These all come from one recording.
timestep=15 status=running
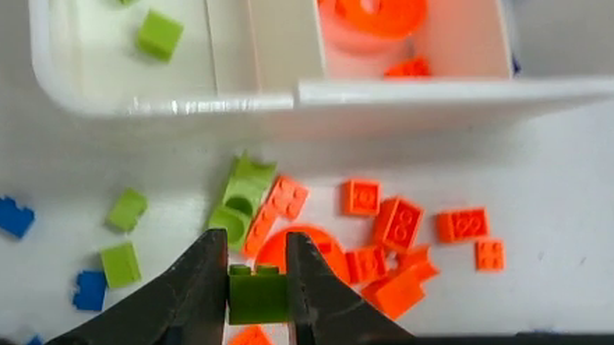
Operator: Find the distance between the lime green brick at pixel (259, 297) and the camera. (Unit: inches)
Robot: 5.0
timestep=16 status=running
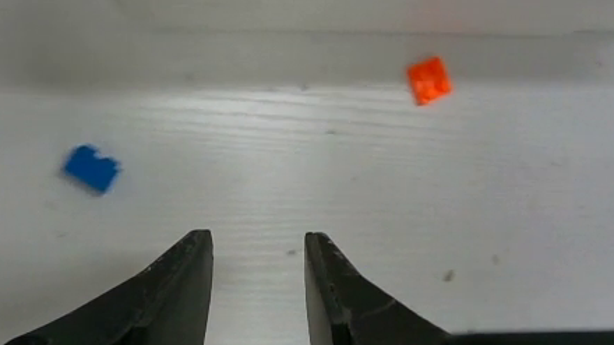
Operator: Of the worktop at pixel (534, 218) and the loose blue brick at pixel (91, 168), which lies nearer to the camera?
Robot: loose blue brick
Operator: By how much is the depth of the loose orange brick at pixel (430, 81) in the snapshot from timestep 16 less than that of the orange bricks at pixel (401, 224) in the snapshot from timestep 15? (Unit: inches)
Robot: 1.5
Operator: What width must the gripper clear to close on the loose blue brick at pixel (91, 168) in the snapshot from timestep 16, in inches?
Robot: 0.6
